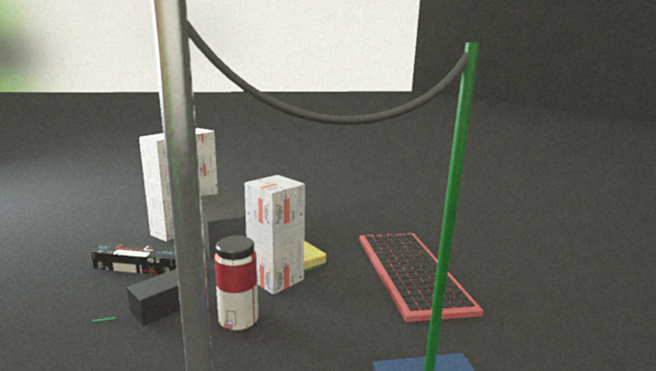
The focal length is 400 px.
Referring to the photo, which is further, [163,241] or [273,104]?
[163,241]

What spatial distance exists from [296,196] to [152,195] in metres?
0.38

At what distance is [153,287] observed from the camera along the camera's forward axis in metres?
0.61

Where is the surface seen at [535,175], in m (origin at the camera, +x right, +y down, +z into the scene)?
(0.776, -0.036, 1.506)

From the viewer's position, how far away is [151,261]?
731mm

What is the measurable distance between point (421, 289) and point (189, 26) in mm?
556

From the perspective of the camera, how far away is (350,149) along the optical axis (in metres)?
1.85

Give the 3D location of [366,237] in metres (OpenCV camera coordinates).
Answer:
(0.085, 0.117, 0.889)

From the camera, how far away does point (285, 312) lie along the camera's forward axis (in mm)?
641

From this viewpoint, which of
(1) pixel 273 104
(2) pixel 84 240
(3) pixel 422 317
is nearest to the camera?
(1) pixel 273 104

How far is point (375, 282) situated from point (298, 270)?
146 mm

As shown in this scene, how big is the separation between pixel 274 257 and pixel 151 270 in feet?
0.83

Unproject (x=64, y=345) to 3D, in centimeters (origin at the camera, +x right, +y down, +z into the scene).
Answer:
(-37.2, 22.6, 55.0)

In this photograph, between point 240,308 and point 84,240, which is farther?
point 84,240

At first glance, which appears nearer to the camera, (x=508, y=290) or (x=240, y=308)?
(x=240, y=308)

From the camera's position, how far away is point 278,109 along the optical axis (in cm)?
37.0

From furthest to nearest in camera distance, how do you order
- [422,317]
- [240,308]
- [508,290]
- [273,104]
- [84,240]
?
1. [84,240]
2. [508,290]
3. [422,317]
4. [240,308]
5. [273,104]

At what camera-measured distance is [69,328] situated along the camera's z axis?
58.4 cm

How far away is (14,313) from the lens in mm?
613

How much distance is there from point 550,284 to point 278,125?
195.3 cm

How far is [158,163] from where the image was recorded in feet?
2.69

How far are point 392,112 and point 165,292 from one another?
45.1 centimetres

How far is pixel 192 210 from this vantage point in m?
0.38
